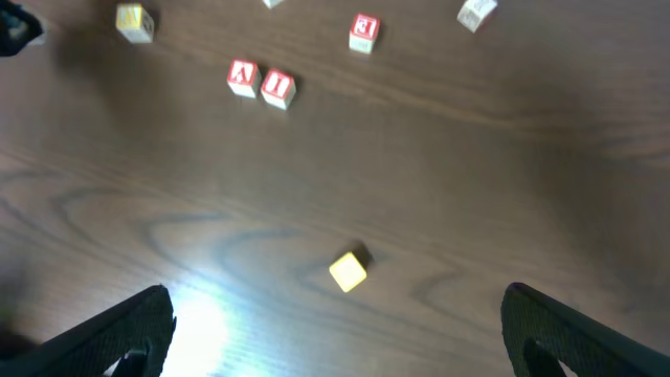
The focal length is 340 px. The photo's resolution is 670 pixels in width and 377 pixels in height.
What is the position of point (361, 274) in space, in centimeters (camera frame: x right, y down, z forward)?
(3.2, 9.3, 36.0)

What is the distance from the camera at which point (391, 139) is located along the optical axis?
41.6 centimetres

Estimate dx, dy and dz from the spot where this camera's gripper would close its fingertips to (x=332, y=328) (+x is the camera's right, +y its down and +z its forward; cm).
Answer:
(0.1, 12.3, 28.3)

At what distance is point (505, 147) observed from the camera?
16.21 inches

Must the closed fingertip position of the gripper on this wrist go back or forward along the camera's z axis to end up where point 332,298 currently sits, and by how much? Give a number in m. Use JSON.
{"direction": "forward", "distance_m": 0.289}

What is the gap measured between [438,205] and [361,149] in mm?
113

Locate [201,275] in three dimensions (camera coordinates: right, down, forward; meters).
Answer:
(-0.150, 0.103, 0.390)

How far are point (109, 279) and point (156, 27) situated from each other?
0.32 meters

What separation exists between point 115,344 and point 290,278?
32.1 centimetres

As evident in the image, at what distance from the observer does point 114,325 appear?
0.07 metres

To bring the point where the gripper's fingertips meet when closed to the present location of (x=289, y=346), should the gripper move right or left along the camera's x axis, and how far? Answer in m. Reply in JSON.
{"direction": "left", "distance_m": 0.047}

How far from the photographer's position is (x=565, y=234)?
1.286 feet

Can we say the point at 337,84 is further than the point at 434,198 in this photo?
Yes

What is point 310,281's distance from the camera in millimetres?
388

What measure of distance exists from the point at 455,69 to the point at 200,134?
33.2cm

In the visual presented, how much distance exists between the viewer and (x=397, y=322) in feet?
1.24

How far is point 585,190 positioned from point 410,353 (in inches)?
11.10

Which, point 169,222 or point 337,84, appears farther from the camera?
point 337,84

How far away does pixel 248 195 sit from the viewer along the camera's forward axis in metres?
0.41

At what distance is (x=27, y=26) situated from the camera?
36.2 cm

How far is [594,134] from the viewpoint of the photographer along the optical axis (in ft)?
1.35

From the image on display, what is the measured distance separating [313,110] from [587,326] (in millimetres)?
384

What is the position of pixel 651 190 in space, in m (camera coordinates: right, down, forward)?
(0.379, 0.004, 0.399)

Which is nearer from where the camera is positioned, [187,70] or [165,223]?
[165,223]

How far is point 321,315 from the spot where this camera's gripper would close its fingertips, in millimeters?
306
